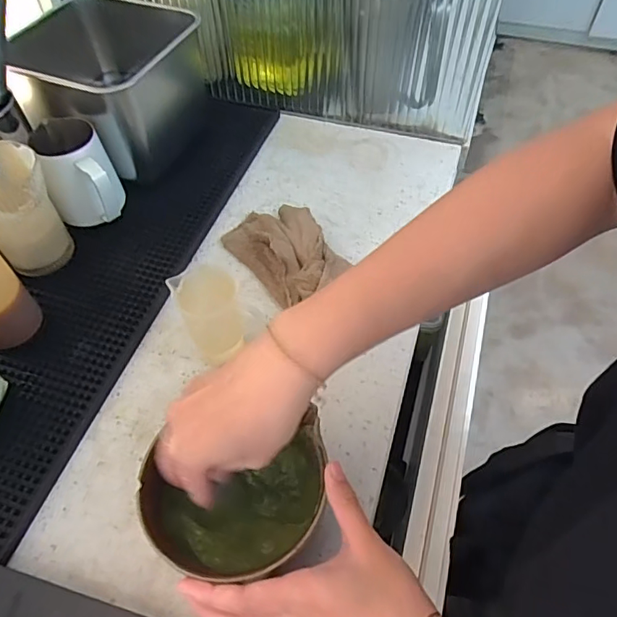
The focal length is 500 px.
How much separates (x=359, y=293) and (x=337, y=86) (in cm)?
48.6

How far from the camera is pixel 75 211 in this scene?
0.525m

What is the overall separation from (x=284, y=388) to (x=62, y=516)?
242mm

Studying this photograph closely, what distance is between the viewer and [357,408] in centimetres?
42.7

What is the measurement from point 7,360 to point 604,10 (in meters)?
2.202

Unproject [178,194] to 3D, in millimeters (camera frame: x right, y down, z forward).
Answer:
(-148, -130, 569)

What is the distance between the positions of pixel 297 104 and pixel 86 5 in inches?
10.67

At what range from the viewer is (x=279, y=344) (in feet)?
0.875

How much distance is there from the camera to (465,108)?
1.955ft

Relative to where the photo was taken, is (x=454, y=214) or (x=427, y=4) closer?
(x=454, y=214)

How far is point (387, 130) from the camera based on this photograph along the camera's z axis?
638 millimetres

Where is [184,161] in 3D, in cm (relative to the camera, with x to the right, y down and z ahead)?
(-14.7, -17.4, 59.0)

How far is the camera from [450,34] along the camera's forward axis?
0.563 meters

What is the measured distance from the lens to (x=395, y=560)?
303 millimetres

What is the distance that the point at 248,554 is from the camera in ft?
1.132

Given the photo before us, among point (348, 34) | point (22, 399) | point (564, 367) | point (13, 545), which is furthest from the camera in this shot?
point (564, 367)

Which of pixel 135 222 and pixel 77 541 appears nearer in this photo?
pixel 77 541

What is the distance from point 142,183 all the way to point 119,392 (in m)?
0.249

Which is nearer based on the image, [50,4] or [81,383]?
[81,383]

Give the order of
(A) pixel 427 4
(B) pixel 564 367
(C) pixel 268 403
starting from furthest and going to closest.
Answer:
(B) pixel 564 367
(A) pixel 427 4
(C) pixel 268 403

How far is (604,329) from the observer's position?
4.272 feet

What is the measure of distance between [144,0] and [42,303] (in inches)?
14.72

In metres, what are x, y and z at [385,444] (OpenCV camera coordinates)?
(0.064, 0.113, 0.411)
